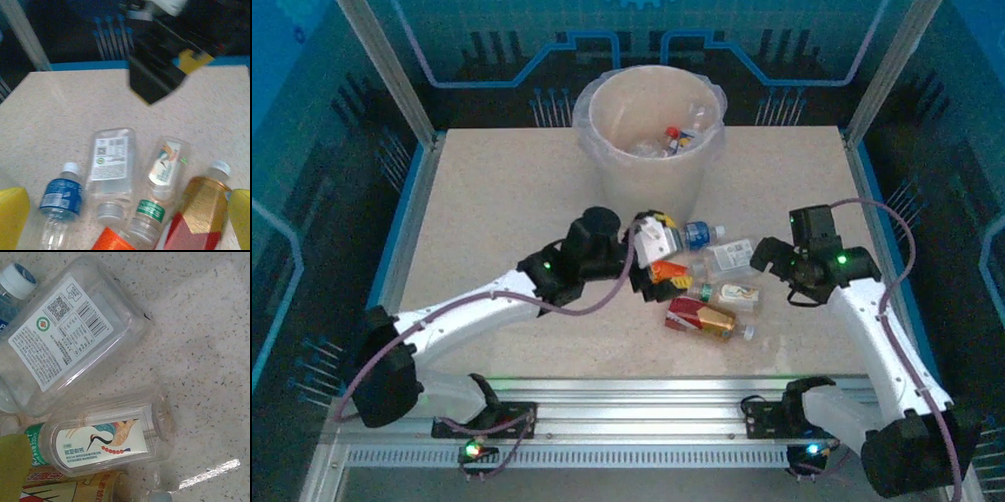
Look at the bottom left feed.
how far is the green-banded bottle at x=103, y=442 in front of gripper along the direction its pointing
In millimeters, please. 72
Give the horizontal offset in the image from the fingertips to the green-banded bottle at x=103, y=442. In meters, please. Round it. left: 0.04
